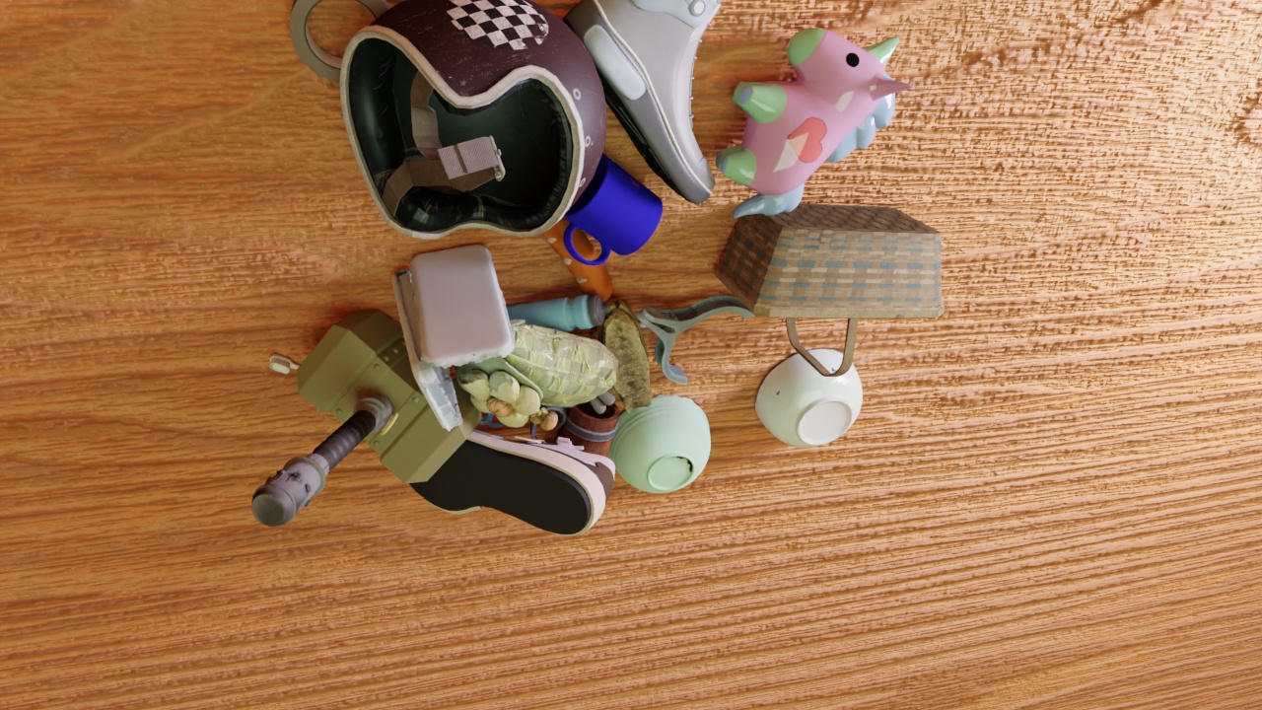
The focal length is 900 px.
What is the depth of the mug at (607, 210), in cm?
99.1
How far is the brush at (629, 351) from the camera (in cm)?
114.1
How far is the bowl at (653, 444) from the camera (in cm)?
124.5
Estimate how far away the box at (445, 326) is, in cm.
97.0
